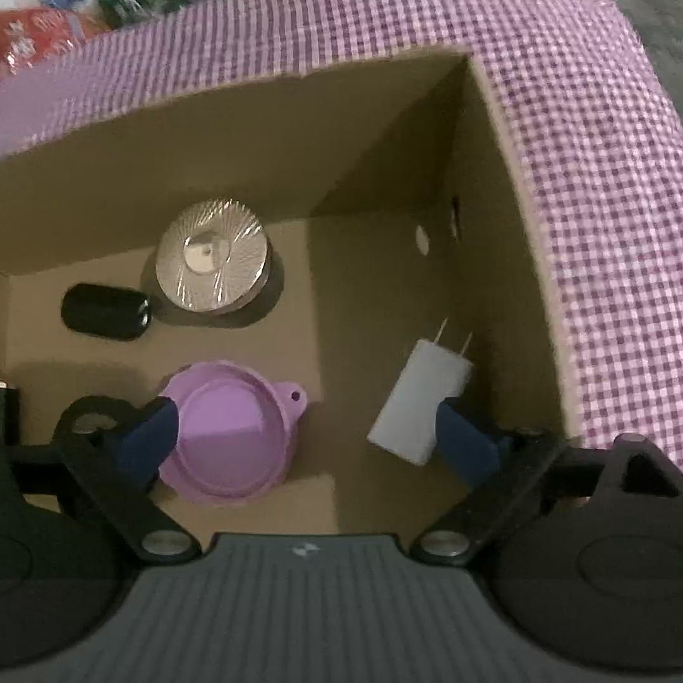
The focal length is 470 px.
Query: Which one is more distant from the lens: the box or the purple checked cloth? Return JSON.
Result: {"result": "purple checked cloth"}
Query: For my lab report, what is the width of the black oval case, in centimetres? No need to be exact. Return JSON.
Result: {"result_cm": 3}
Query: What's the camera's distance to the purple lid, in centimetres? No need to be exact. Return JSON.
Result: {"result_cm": 20}
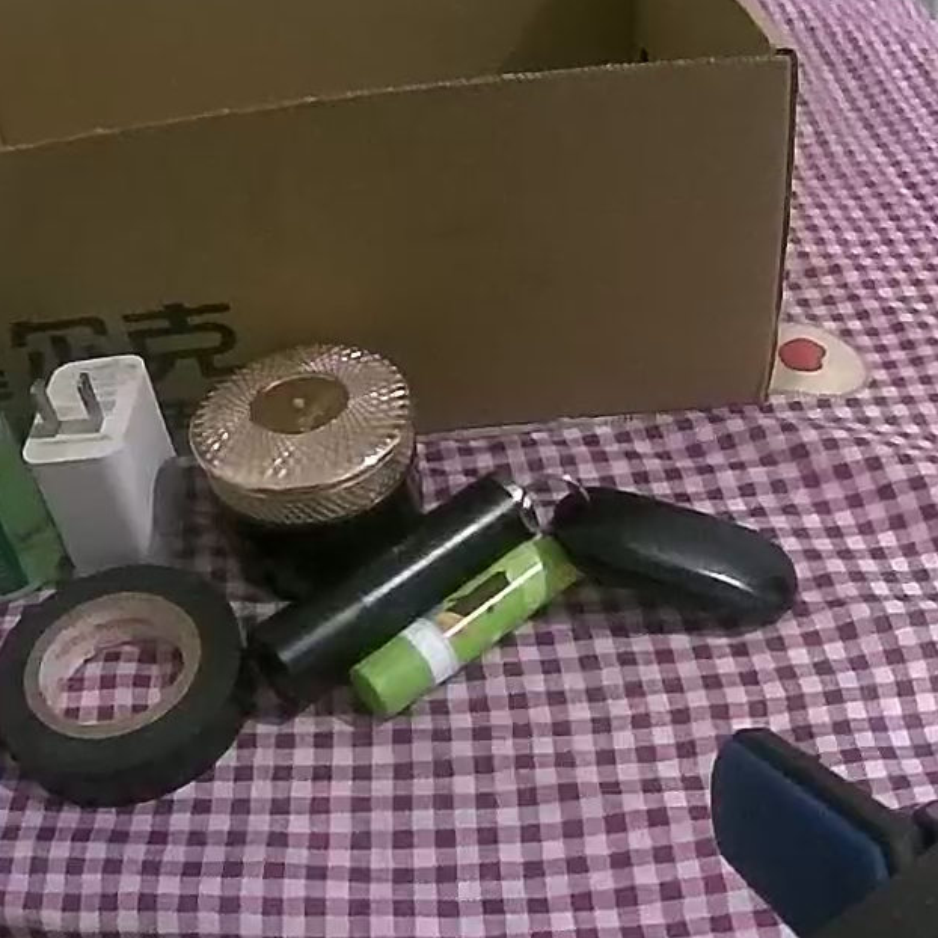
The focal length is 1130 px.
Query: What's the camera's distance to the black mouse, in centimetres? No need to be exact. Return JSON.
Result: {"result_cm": 26}
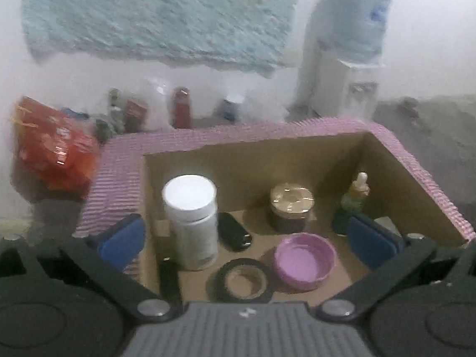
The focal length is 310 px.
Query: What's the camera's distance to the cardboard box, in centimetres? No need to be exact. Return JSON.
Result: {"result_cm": 35}
